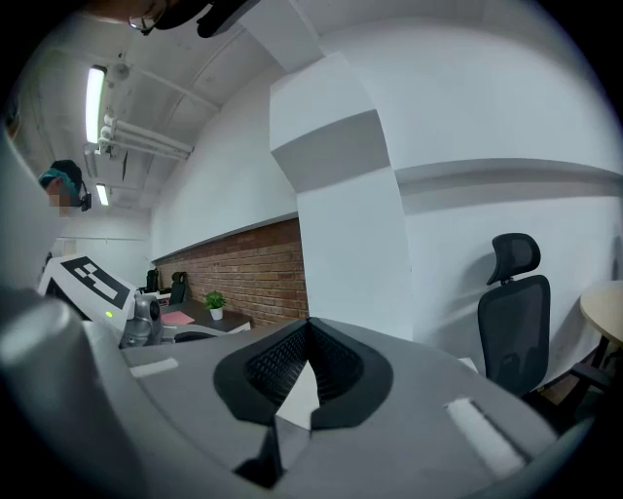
Operator: camera to the spot at pixel 299,201 distance pls
Robot: Approx. 628 millimetres.
Operator: depth from camera for the spot at pixel 188,150
Robot: Approx. 1535 millimetres.
Operator: From the camera, how far is the spot at pixel 233,180?
Robot: Approx. 962 millimetres.
Operator: What depth does the camera see the spot at pixel 425,303 at?
Robot: Approx. 555 millimetres.
Operator: How far from the camera would you say the spot at pixel 293,238 is?
Robot: Approx. 877 millimetres.
